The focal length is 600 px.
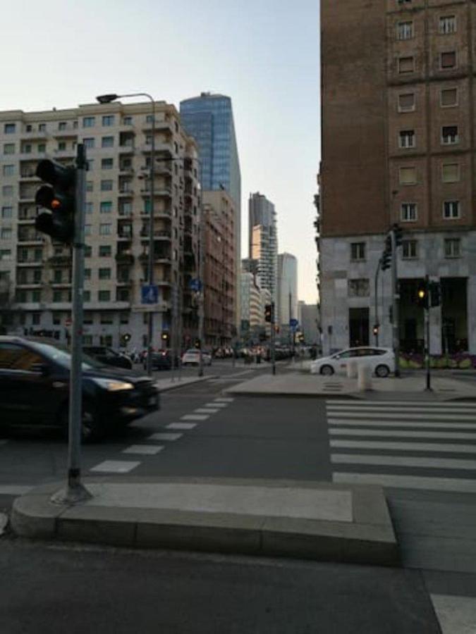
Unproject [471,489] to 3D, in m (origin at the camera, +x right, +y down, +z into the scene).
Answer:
(2.60, 1.92, 6.74)

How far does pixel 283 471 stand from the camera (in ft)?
24.9

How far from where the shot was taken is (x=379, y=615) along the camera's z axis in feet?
12.1

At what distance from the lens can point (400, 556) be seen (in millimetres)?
4574

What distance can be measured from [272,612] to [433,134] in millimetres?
52437

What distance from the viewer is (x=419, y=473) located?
7512mm

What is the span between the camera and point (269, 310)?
3094 cm

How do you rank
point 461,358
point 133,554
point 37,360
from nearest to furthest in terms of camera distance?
point 133,554 → point 37,360 → point 461,358

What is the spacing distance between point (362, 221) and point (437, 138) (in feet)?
30.3

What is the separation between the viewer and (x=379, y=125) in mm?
51781

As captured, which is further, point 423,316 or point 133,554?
point 423,316

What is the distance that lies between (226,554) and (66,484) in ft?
6.89

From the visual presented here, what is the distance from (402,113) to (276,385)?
38726 millimetres

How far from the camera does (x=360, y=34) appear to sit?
5275 centimetres

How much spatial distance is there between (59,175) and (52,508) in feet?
10.1

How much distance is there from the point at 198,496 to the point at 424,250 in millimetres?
47127

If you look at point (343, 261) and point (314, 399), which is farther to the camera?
point (343, 261)

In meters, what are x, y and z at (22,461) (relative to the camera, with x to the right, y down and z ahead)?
(-3.01, 2.02, 8.45)

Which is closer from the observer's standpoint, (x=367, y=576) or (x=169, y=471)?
(x=367, y=576)

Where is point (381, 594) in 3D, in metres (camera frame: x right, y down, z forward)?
(0.95, 1.84, 4.00)

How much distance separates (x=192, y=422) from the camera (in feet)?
39.7

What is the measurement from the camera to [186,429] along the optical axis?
11172mm

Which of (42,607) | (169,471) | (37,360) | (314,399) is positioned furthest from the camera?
(314,399)
